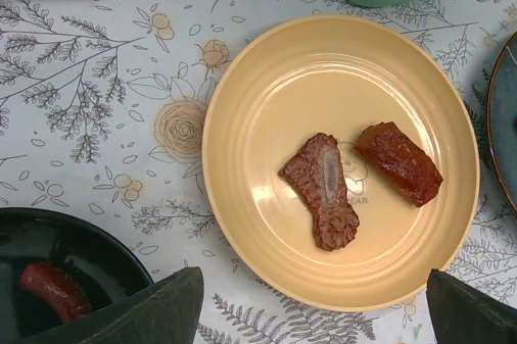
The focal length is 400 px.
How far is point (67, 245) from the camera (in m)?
0.223
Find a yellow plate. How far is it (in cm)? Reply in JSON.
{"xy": [330, 75], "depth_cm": 28.6}
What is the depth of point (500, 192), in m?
0.339
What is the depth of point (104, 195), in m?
0.242
